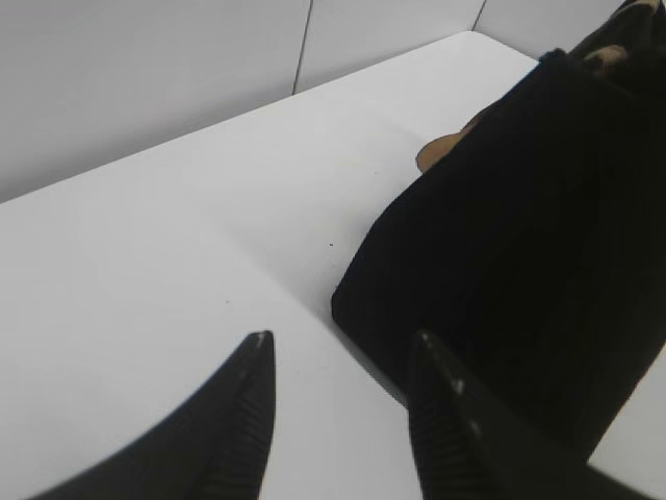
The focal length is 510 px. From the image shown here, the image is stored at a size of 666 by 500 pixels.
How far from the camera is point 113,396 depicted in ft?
0.85

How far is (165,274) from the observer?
0.32 m

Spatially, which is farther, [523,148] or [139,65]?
[139,65]

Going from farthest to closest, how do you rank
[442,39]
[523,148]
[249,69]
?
[442,39] > [249,69] > [523,148]

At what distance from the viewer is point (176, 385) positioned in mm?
272

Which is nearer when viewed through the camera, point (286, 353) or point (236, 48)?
point (286, 353)

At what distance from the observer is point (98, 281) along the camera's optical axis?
305mm

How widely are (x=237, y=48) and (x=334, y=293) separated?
0.25 meters

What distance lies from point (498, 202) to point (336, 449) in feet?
0.50

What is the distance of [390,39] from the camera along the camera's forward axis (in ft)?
2.12

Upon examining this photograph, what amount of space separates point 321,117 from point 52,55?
0.791 feet

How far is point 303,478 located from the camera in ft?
0.84

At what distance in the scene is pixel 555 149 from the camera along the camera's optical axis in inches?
8.82

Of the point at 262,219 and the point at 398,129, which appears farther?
the point at 398,129

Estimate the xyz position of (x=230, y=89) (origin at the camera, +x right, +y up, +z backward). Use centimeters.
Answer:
(-9.8, 13.6, -47.5)

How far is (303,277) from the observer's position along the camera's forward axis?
0.35m

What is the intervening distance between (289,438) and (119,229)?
175 millimetres

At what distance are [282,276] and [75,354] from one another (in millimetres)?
132

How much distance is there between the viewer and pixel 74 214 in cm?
33.6

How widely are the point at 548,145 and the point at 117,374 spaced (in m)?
0.24

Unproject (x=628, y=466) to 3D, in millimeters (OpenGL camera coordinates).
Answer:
(179, -141, -315)

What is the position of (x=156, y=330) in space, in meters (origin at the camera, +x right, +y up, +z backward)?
(-0.102, -0.054, -0.292)

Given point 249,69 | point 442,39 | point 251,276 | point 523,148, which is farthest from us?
point 442,39
